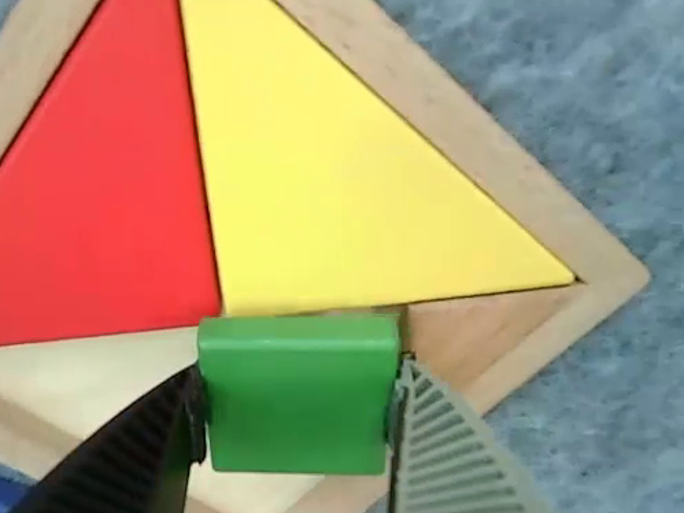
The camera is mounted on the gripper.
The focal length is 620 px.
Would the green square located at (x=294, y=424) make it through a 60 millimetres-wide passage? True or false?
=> true
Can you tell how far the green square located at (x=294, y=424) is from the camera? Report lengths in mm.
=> 125 millimetres
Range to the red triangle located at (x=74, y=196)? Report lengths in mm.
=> 110 millimetres
